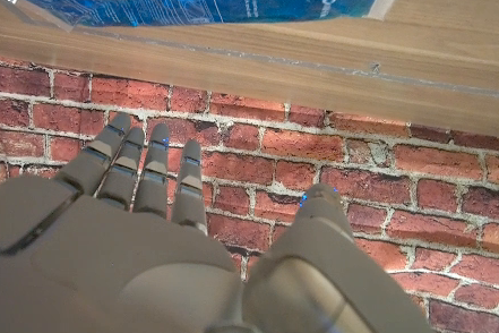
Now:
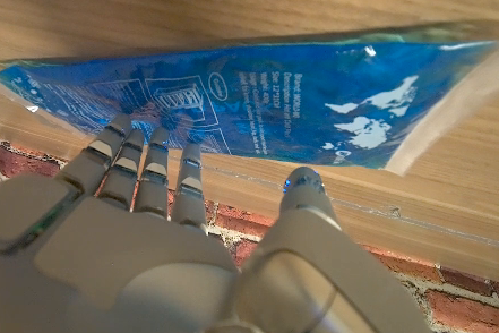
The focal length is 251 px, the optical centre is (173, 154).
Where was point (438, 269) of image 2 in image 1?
[408, 126]
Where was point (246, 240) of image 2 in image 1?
[238, 123]
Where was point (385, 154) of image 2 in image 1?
out of view
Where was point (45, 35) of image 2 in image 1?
out of view
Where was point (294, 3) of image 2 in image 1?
out of view
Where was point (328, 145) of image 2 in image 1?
out of view
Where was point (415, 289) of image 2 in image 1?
[385, 145]
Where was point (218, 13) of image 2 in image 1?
out of view
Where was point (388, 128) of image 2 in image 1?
out of view
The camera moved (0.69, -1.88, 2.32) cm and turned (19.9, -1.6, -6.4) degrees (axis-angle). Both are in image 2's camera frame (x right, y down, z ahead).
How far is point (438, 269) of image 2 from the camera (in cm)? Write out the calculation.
Same point in image 1: (408, 126)
Lens distortion: small, but non-square pixels can throw off triangulation
Estimated depth ≈ 52.3 cm
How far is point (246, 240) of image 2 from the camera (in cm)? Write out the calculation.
Same point in image 1: (238, 123)
Lens distortion: small, but non-square pixels can throw off triangulation
Estimated depth ≈ 56.8 cm
